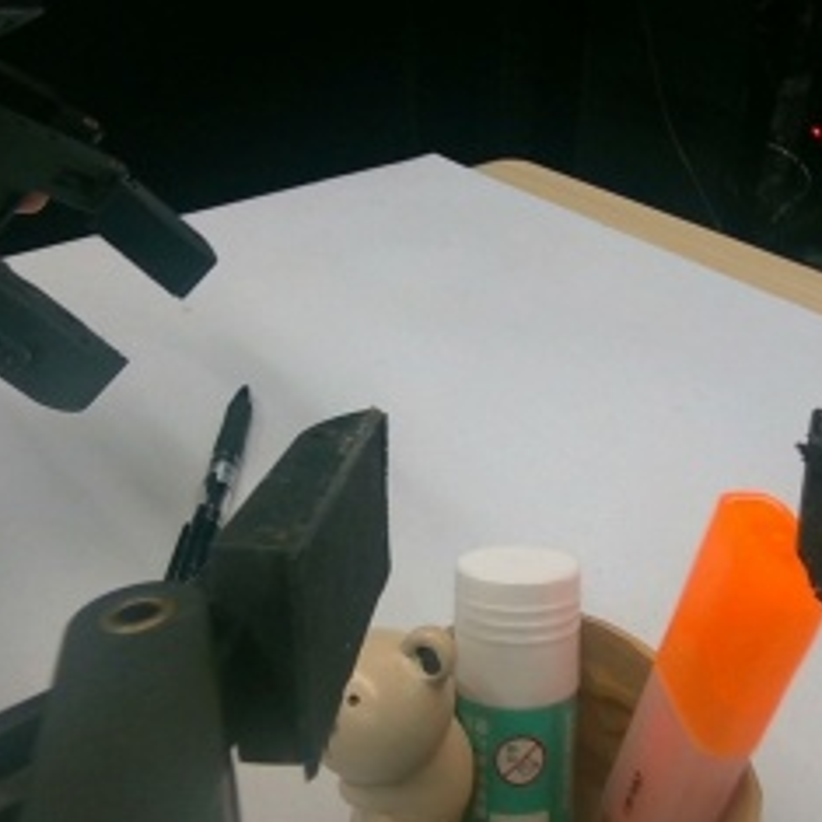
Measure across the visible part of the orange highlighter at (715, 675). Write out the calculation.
Real size ≈ 2.2 cm
Opposite edges: (659, 653), (779, 701)
Apparent size = √((779 - 659)² + (701 - 653)²) = 129 px
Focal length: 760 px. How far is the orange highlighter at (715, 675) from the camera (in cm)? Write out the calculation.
Depth = focal length · real size / apparent size = 760 · 2.2 / 129 = 13.0 cm
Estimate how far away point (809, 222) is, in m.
1.788
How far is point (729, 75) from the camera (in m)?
1.384
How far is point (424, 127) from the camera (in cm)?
149.6
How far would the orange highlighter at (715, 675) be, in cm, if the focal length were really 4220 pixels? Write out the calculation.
Depth = focal length · real size / apparent size = 4220 · 2.2 / 129 = 72.0 cm
